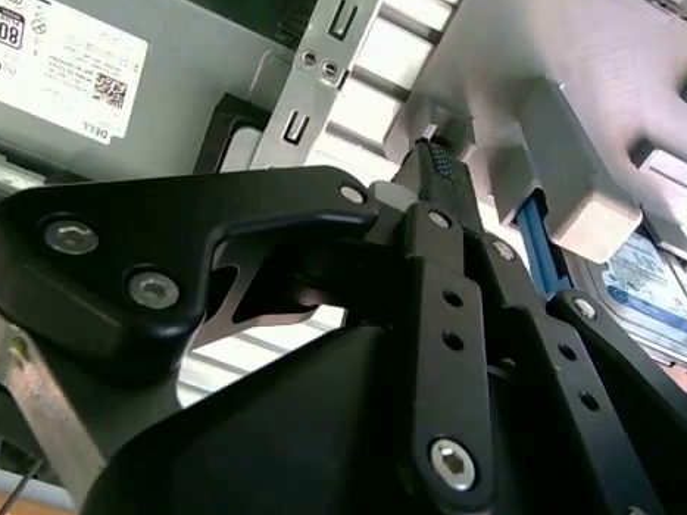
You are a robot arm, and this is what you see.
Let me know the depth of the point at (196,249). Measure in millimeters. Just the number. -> 85
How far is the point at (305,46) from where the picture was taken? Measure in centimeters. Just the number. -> 16.9
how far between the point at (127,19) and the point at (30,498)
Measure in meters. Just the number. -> 0.890
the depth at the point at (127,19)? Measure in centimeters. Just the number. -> 18.2
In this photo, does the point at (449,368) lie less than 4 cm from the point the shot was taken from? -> No
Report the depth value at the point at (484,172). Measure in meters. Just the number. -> 0.367
